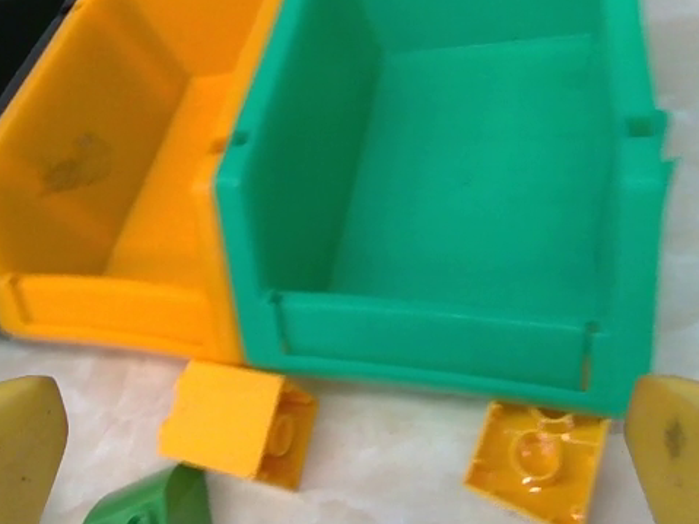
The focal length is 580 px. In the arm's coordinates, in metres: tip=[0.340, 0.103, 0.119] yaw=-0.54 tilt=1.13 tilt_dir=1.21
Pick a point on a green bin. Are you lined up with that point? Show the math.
Green bin: at (460, 153)
Going straight down, the gripper lands at: (472, 502)
Offset right in the image ≈ 0.014 m, ignoring height (the point only appears left of the landing spot because of the viewpoint)
Offset up in the image ≈ 0.131 m
Image right, in the arm's axes = (cos(yaw), sin(yaw)) = (cos(-0.54), sin(-0.54)) = (0.858, -0.514)
Image up, in the arm's axes = (-sin(yaw), cos(yaw)) = (0.514, 0.858)
Move = offset right * image right + offset up * image up = 0.014 * (0.858, -0.514) + 0.131 * (0.514, 0.858) = (0.079, 0.105) m
Target = tip + move = (0.340, 0.103) + (0.079, 0.105) = (0.419, 0.208) m
Length of the move = sqrt(0.079^2 + 0.105^2) = 0.131 m
Lined up (within 0.02 m)? 0.131 >= 0.02, so no
